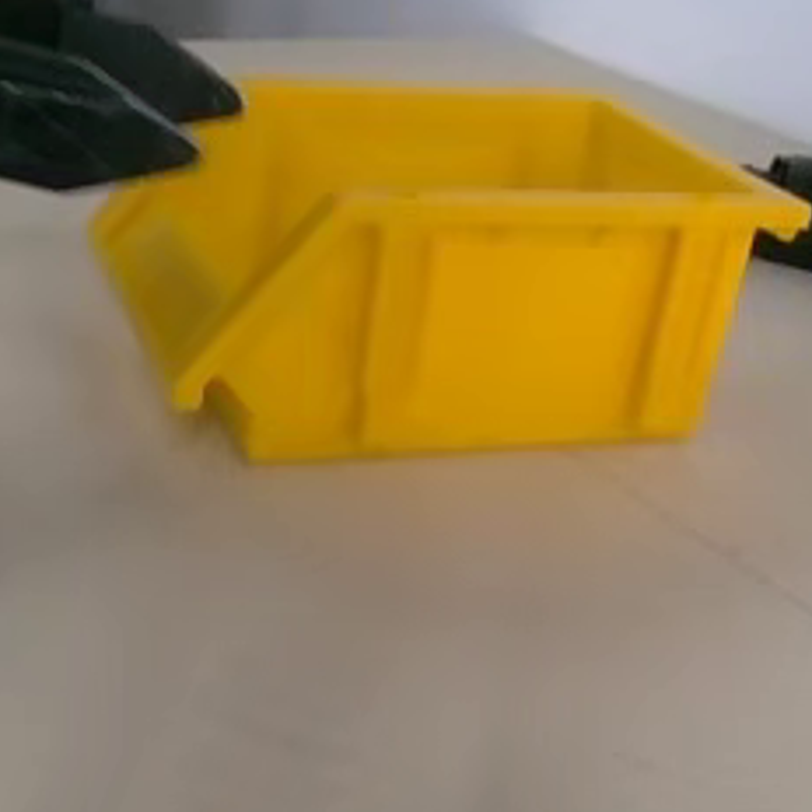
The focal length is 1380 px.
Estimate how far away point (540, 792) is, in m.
0.30
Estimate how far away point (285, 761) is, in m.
0.30
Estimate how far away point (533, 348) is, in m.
0.41
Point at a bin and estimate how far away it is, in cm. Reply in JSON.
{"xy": [383, 271], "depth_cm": 36.8}
